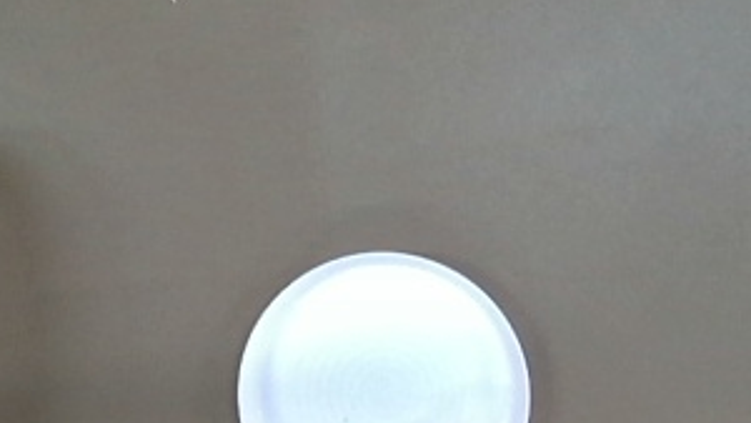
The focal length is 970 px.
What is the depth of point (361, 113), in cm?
60.1
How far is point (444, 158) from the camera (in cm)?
60.4
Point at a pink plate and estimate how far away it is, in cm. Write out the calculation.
Position in the image: (356, 366)
Opposite edges: (239, 396), (529, 396)
Size in pixels = 529 - 239 = 290 px
Actual size ≈ 18.3 cm
Distance from the camera = focal length × actual size / size in pixels = 970 × 18.3 / 290 = 61.2 cm
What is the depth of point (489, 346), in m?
0.613
